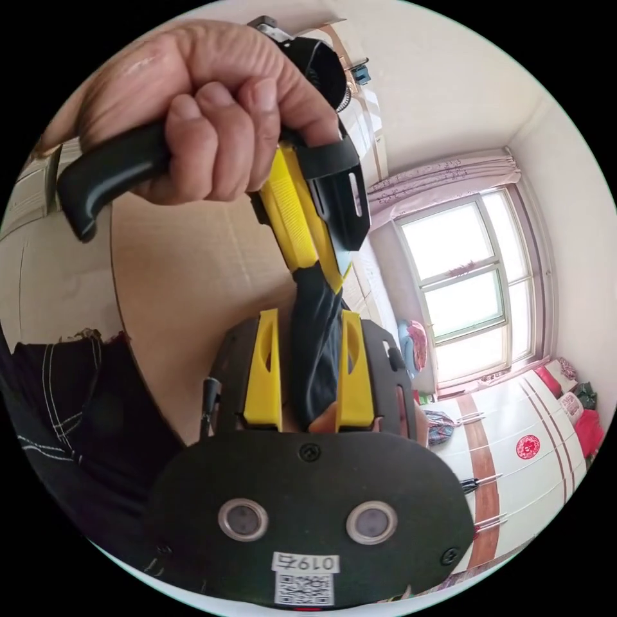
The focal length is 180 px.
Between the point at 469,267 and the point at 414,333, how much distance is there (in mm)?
1817

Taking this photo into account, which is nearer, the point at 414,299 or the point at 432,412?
the point at 432,412

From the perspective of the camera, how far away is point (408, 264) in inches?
121.67

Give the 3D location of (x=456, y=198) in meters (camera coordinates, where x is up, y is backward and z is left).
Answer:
(2.230, -2.383, -2.815)

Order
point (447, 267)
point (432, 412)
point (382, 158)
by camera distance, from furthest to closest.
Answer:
1. point (447, 267)
2. point (432, 412)
3. point (382, 158)

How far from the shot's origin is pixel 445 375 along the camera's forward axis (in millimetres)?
3385

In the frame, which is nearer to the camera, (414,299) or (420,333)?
(420,333)

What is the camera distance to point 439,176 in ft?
6.90

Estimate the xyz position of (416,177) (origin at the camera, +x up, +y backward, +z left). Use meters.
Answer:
(2.414, -2.320, -1.847)

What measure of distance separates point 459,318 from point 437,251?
1461 millimetres

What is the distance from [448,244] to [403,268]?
1125 millimetres

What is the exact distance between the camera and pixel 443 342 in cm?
324.0

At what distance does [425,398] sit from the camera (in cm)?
334.2

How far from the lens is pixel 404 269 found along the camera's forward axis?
10.297ft

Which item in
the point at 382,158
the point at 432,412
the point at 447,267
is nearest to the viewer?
the point at 382,158

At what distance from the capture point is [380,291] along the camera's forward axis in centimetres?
235.6

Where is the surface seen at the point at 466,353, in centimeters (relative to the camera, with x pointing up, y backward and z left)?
(-86.8, -305.8, -341.4)

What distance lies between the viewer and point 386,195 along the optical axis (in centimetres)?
261.0

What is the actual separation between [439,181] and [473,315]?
8.890ft

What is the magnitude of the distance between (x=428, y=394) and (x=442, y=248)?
3205 millimetres

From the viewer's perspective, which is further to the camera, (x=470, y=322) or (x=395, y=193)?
(x=470, y=322)

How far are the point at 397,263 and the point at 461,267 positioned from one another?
136.7cm

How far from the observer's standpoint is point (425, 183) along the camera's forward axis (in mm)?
2273
